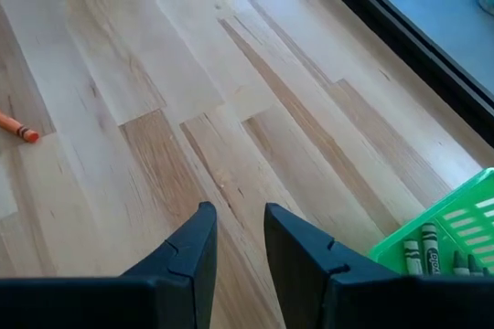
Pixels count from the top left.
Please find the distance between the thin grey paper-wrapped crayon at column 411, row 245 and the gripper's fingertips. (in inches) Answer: 6.7 inches
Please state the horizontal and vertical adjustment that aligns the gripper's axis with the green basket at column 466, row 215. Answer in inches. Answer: right by 6.5 inches, then down by 2.0 inches
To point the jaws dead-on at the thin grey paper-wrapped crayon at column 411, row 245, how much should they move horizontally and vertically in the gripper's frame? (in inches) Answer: right by 5.1 inches, then down by 2.9 inches
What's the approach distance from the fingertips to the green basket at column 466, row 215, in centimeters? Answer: 8.6 centimeters
